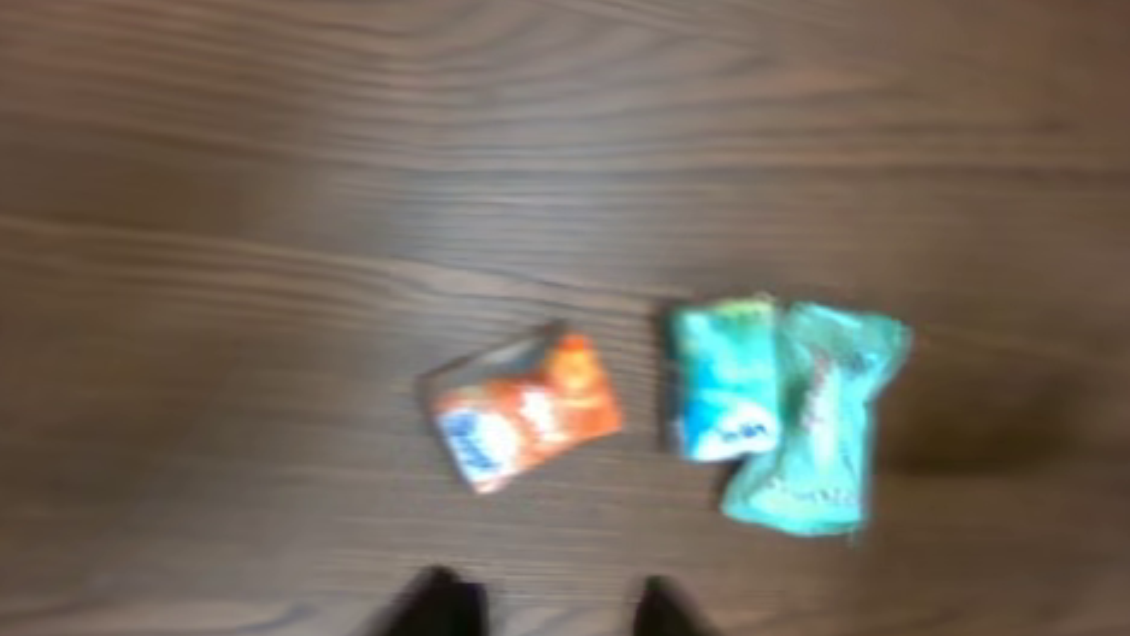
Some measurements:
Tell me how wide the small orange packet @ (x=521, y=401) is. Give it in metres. 0.054 m
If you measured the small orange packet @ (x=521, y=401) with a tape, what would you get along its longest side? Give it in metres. 0.077 m
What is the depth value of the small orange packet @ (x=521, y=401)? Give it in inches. 13.3 in
